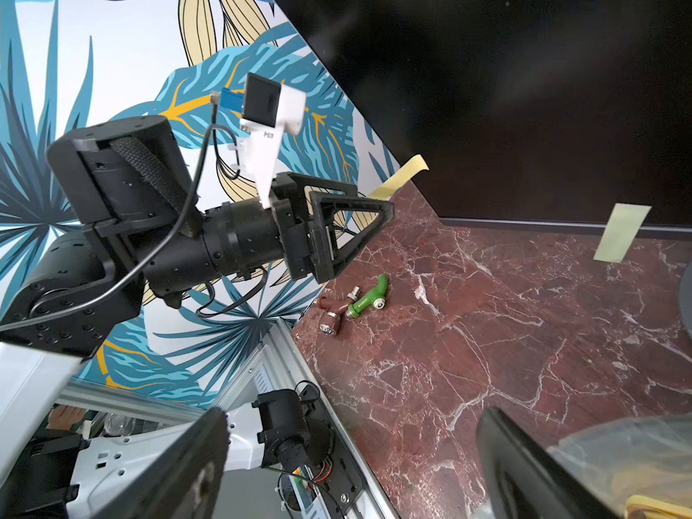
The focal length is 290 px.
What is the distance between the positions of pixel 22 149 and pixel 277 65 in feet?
1.29

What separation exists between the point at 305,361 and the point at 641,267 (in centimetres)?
56.4

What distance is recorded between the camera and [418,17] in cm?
15.7

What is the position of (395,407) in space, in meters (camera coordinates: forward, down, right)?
(0.465, 0.219, 0.078)

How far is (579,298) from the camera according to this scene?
0.38 m

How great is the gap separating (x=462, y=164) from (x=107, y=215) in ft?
0.89

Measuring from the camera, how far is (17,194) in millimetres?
428

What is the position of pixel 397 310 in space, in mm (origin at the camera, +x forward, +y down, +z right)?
(546, 88, 97)

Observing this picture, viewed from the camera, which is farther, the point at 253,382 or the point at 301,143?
the point at 253,382

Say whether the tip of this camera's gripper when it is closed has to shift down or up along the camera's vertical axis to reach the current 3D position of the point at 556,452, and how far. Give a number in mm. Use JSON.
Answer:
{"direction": "down", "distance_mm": 32}

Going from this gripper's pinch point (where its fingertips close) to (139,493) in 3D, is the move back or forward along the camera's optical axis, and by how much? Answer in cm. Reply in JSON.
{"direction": "back", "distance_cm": 3.2}

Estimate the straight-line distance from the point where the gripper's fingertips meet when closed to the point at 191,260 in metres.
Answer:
0.19

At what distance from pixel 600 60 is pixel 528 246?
0.36 m

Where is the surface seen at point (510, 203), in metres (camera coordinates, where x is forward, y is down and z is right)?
(0.268, -0.049, 0.154)

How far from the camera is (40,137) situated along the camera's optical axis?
0.42 meters

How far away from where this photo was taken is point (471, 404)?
1.316 feet

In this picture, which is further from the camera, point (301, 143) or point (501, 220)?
point (301, 143)

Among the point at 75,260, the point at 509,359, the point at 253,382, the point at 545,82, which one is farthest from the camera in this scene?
the point at 253,382

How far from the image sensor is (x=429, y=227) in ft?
1.94

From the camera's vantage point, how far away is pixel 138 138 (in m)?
0.18

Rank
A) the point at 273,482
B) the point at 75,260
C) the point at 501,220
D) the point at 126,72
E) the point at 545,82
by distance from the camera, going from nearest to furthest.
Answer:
the point at 545,82, the point at 75,260, the point at 501,220, the point at 126,72, the point at 273,482

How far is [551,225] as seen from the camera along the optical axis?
0.878 ft

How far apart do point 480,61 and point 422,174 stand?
0.411 ft

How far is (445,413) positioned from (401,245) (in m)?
0.31

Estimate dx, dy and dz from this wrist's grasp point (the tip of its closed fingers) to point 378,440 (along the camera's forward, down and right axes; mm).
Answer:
(360, 213, 49)

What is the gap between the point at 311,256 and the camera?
239 mm

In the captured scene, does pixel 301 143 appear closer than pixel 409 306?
No
